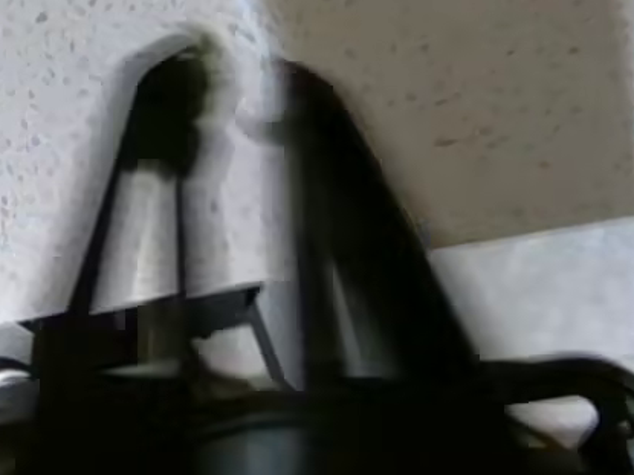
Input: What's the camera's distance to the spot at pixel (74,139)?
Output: ~33.2 cm
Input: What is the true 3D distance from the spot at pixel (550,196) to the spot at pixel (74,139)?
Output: ~15.8 cm
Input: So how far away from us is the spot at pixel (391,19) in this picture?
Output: ~31.1 cm
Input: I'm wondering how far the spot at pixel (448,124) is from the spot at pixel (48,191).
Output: ~13.8 cm
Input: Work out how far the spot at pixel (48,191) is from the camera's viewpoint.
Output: ~34.2 cm
